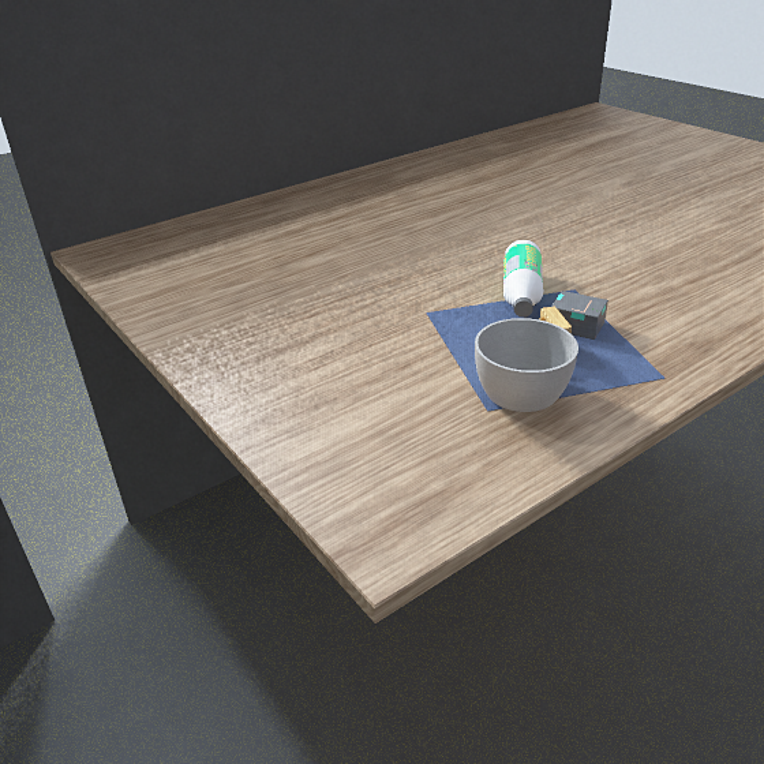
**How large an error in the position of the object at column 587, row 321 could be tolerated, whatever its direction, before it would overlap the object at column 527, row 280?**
27 mm.

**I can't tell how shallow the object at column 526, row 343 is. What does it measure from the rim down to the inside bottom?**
74 mm.

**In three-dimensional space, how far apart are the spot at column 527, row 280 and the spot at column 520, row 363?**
182 mm.

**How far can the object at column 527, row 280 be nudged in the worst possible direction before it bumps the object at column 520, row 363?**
111 mm.

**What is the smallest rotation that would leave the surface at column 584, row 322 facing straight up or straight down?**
89°.

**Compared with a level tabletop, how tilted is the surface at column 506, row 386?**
81°.

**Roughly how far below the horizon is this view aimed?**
35°.

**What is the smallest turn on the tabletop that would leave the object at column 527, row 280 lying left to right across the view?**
81°.

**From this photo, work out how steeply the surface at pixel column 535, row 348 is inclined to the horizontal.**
76°.

